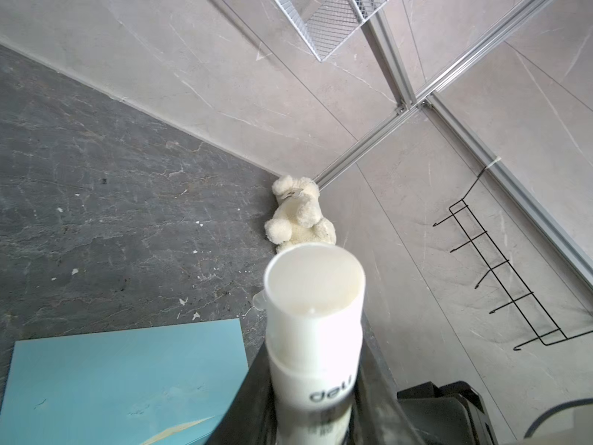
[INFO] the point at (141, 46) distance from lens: 407 millimetres
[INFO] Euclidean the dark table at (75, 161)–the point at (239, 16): 326 millimetres
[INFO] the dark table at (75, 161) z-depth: 327 millimetres
